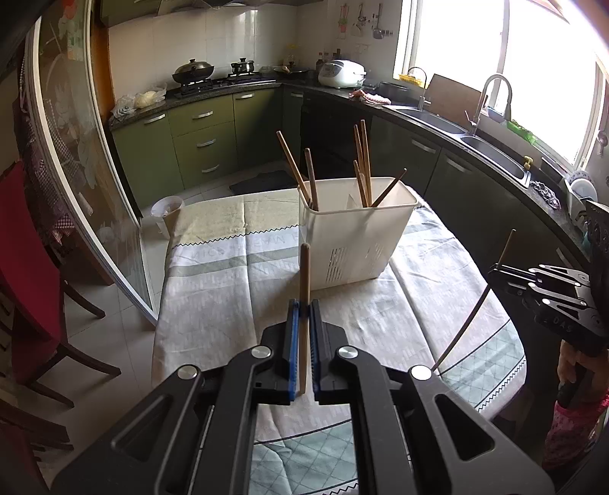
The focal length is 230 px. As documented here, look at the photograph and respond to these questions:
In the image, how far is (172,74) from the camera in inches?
49.86

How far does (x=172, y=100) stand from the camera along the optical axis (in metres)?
1.158

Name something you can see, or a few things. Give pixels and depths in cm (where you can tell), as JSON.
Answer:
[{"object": "small white bin", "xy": [165, 213]}, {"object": "clothed table", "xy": [228, 297], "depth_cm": 34.0}, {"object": "white slotted utensil holder", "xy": [353, 236], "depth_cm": 27.6}, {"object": "sink", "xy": [491, 152], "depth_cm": 85.2}, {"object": "glass sliding door", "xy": [76, 171]}, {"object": "upright chopstick", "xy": [304, 274], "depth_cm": 12.5}]

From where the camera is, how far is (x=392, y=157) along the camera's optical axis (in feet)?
3.384

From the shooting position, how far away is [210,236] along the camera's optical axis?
425 millimetres

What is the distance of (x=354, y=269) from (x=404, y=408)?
27.9 centimetres

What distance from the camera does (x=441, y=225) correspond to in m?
0.480

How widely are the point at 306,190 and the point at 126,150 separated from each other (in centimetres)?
153.4

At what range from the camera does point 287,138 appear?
5.698 feet

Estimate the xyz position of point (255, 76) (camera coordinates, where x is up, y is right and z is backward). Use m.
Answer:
(1.403, -0.383, -1.495)

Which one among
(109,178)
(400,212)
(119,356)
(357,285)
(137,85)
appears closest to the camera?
(400,212)

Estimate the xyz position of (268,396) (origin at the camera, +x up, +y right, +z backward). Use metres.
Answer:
(-0.049, -0.011, -0.067)

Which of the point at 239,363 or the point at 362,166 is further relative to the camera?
the point at 362,166

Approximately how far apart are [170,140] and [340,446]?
1729 mm

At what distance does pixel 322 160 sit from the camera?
59.39 inches

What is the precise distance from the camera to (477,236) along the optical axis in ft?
2.606

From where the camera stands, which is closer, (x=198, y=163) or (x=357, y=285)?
(x=357, y=285)

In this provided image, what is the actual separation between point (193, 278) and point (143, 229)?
147.2 cm
